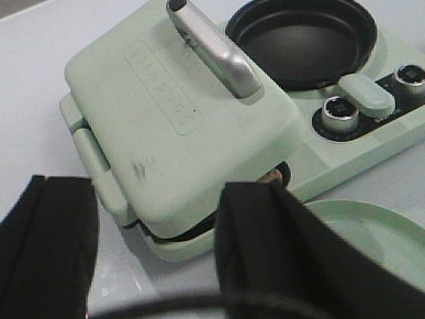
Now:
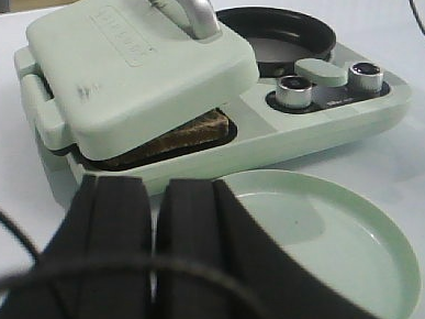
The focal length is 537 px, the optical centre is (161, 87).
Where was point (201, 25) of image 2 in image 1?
[241, 85]
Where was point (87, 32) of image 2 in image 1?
[126, 81]
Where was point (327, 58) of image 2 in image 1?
[370, 58]
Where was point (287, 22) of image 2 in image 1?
[322, 4]
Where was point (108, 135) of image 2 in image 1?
[172, 219]
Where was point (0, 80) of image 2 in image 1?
[47, 97]
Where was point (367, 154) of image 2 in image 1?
[417, 153]
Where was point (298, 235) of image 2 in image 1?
hidden
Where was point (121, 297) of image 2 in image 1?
on the gripper
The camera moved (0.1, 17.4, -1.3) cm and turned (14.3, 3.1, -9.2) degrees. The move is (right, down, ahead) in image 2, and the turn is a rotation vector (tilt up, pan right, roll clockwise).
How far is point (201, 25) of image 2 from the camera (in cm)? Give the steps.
Same point in image 1: (241, 85)
Lens distortion: small
Without the rotation = (241, 85) rotated by (-14.3, -3.1, 9.2) degrees = (202, 232)
Parallax in y = 232 - 25 = 207 px
Pixels from centre = 232 - 87 = 145 px
Depth = (focal length * move down - pixels from centre * move ahead) / parallax = (537 * 17.4 - 145 * (-1.3)) / 207 = (9343.8 - (-188.5)) / 207 = 9532.3 / 207 = 46.0 cm
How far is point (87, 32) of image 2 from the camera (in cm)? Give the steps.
Same point in image 1: (126, 81)
Lens distortion: small
Without the rotation = (126, 81) rotated by (-14.3, -3.1, 9.2) degrees = (86, 209)
Parallax in y = 209 - 32 = 177 px
Pixels from centre = 209 - 87 = 122 px
Depth = (focal length * move down - pixels from centre * move ahead) / parallax = (537 * 17.4 - 122 * (-1.3)) / 177 = (9343.8 - (-158.6)) / 177 = 9502.4 / 177 = 53.7 cm
